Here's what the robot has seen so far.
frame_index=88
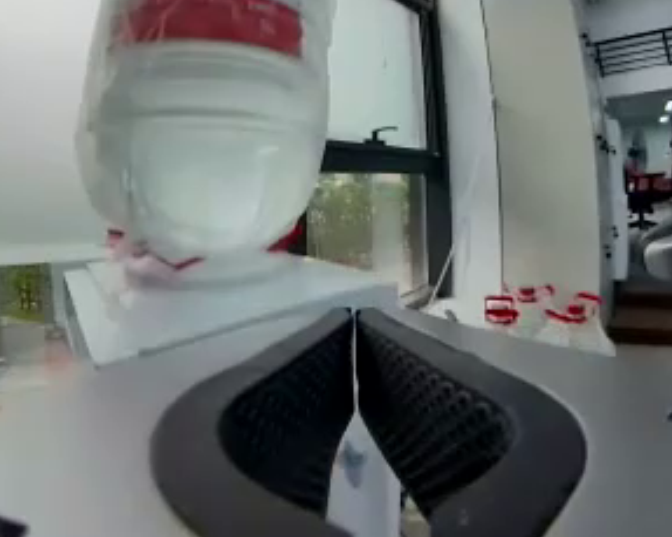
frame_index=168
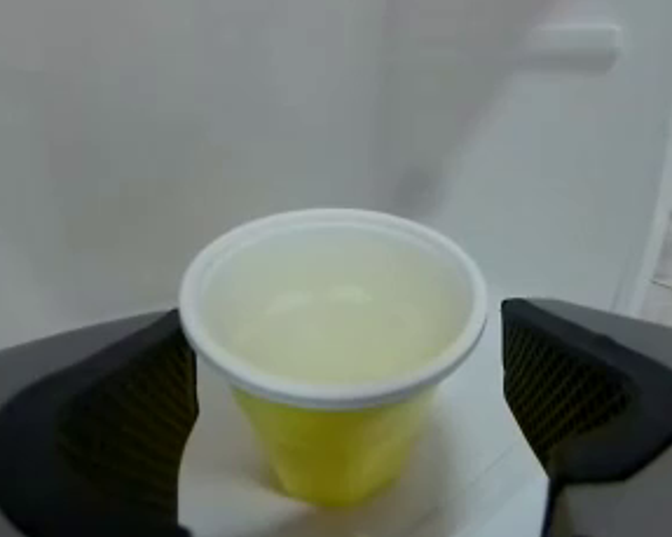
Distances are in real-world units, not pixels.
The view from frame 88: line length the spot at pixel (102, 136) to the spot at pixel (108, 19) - 4.6 inches
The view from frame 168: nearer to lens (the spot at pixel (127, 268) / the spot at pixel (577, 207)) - The spot at pixel (577, 207)
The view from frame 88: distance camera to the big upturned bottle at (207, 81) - 10.0 inches
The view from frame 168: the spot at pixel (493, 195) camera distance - 7.0 inches
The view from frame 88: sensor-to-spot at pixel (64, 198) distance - 26.3 inches
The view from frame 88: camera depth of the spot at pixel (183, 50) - 9.3 inches
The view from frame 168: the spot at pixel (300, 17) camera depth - 5.9 inches
